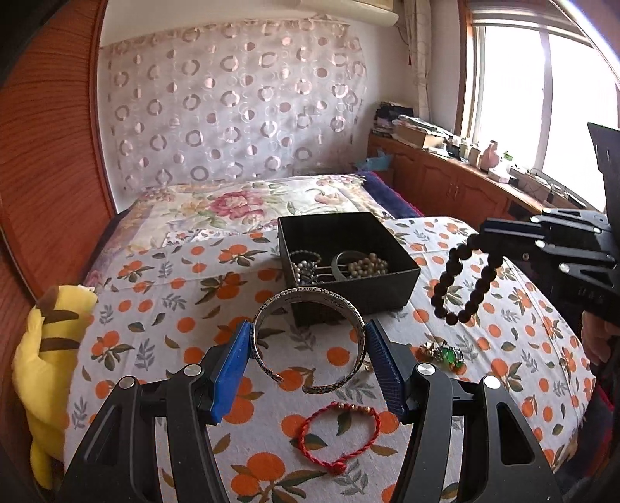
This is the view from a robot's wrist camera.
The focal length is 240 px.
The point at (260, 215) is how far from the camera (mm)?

About 1004 millimeters.

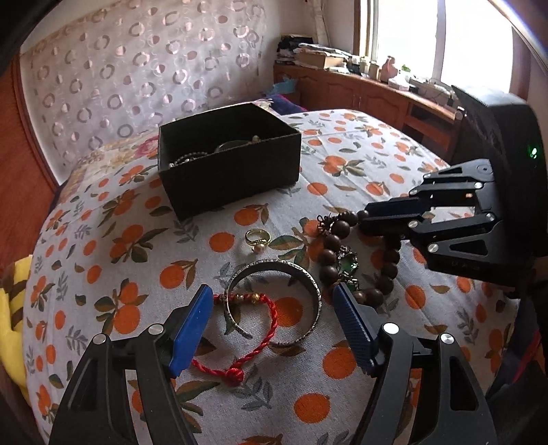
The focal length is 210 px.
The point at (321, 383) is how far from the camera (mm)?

About 100 millimeters.

